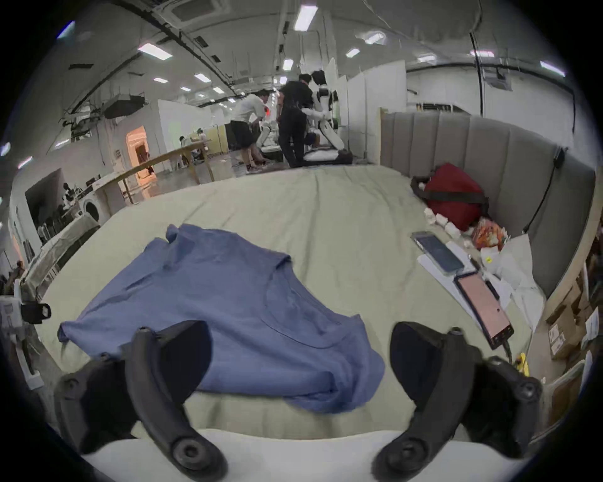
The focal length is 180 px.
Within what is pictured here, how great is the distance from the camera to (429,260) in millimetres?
308

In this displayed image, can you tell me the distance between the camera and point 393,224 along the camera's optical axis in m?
0.42

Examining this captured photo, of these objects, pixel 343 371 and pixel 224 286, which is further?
pixel 224 286

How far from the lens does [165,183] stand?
4013 millimetres

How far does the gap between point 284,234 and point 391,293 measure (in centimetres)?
26.4

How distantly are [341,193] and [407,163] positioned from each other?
44.4 centimetres

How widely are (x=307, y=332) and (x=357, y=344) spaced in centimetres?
6.7

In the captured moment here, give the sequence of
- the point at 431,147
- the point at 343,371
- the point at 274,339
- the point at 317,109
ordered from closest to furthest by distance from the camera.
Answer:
the point at 343,371, the point at 274,339, the point at 431,147, the point at 317,109

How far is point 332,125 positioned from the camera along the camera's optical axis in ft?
6.90

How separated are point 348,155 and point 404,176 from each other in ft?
5.59

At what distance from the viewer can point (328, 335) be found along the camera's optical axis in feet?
0.69

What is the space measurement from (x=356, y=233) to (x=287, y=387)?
13.37 inches

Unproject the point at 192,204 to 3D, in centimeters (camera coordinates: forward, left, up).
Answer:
(68.4, 48.2, 16.3)

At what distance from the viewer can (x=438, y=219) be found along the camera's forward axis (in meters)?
0.41

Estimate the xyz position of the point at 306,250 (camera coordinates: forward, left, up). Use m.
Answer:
(0.363, -0.011, -0.020)

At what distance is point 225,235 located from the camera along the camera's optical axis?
0.39 meters

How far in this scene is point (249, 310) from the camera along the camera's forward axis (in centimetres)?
24.5

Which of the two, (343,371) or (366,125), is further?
(366,125)

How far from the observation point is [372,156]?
2796mm

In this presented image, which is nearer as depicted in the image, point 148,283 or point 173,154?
point 148,283

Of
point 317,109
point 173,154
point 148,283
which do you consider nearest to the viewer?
point 148,283

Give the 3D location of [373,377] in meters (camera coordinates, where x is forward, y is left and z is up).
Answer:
(0.157, -0.084, -0.158)

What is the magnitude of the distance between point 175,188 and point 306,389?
4.53 m
